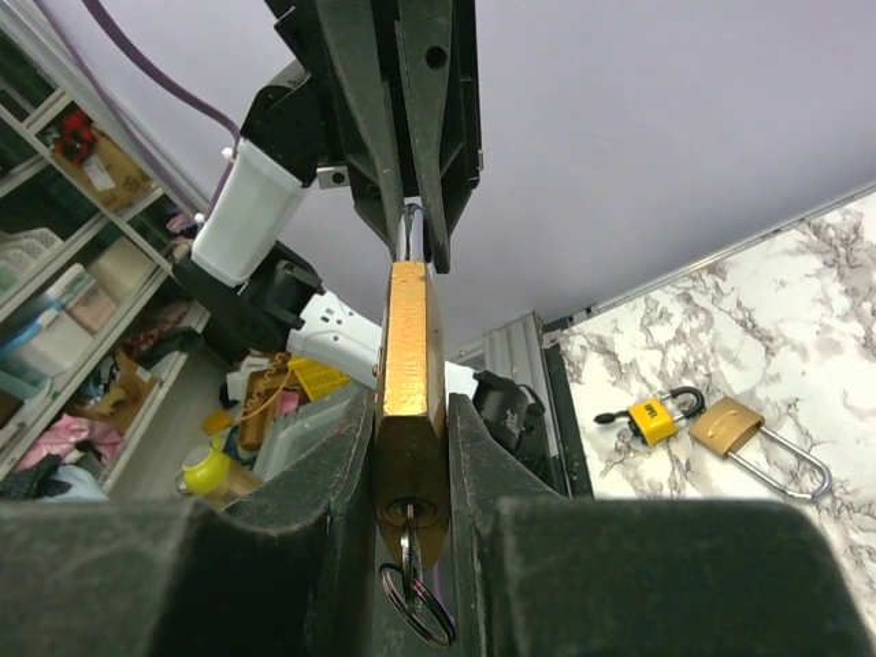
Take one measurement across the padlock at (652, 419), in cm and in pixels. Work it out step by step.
Real span ≈ 4.7 cm
Endpoints: (646, 400), (660, 441)
Apparent span = √((660 - 646)² + (441 - 400)²) = 43 px
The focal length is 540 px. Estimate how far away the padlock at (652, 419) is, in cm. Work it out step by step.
Distance from the camera = focal length · real span / apparent span = 540 · 4.7 / 43 = 59.0 cm
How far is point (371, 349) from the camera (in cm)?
54.3
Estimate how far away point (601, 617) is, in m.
0.030
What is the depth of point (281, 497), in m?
0.077
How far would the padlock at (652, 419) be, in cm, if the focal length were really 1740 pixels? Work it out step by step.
Distance from the camera = focal length · real span / apparent span = 1740 · 4.7 / 43 = 190.2 cm
